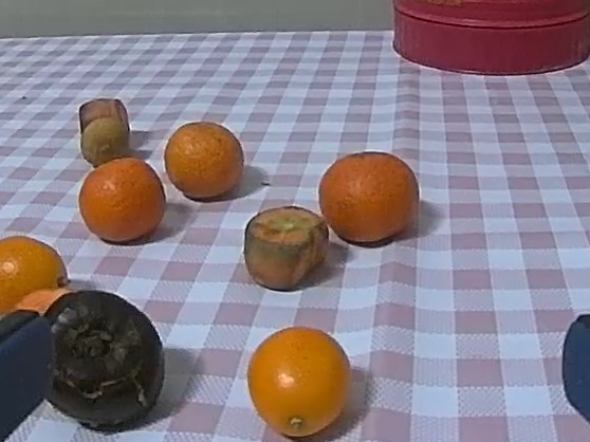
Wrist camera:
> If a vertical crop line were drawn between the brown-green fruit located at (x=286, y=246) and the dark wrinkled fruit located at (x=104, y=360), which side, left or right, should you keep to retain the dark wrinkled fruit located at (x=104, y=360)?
left
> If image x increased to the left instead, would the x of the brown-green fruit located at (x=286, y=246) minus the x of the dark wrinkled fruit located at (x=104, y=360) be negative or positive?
negative
